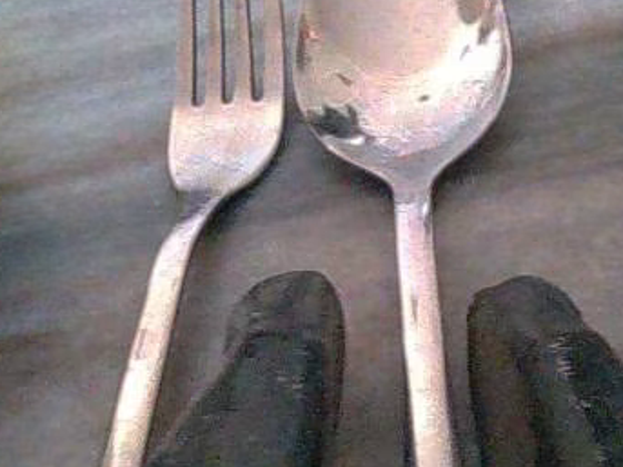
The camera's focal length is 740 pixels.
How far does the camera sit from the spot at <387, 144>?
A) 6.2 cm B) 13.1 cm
B

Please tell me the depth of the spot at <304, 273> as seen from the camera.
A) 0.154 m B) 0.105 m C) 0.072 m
B

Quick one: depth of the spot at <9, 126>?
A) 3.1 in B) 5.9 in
B

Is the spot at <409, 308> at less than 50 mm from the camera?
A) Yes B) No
B

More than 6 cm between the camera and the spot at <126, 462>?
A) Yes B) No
A

